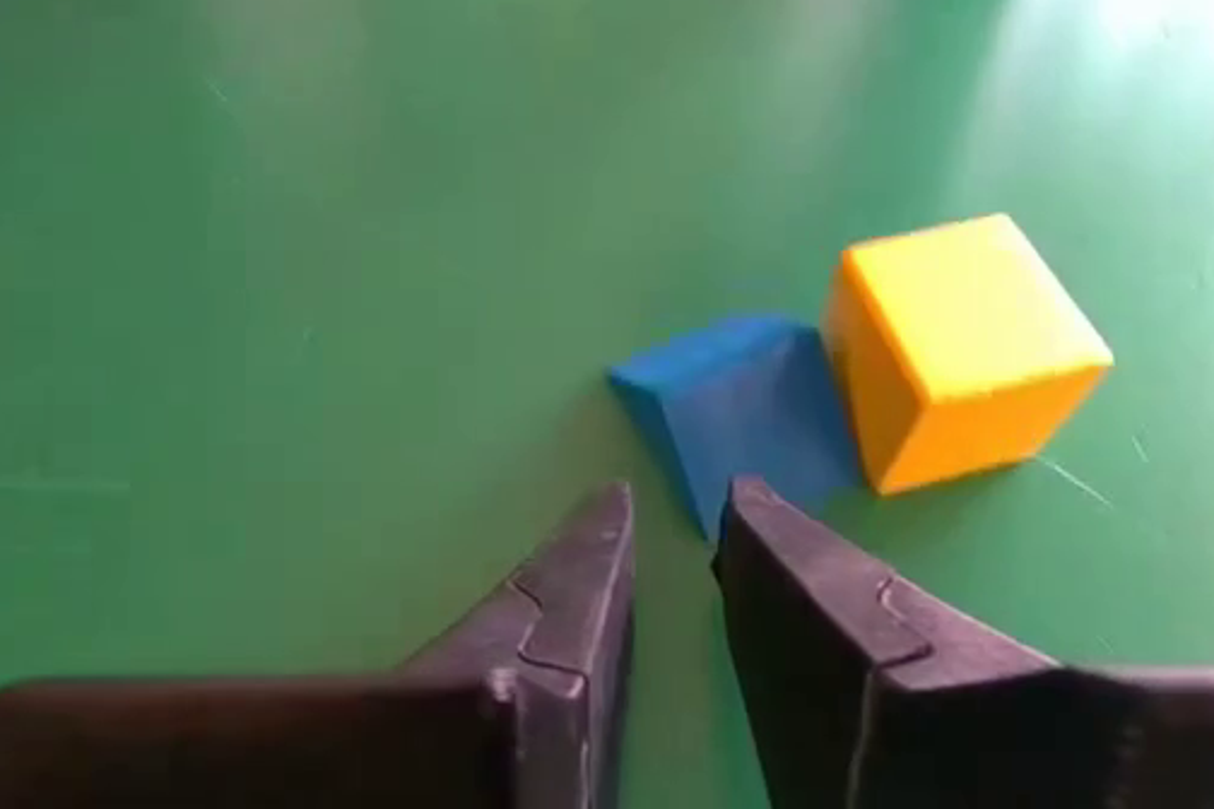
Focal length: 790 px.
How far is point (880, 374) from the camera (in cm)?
11.7
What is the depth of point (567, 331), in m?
0.153
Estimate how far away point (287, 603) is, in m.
0.125
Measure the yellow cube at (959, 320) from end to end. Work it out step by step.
Physical span ~ 3.9 cm
Edge pixels: (936, 227), (997, 465)
Apparent span = sqrt((997 - 936)**2 + (465 - 227)**2) = 246 px
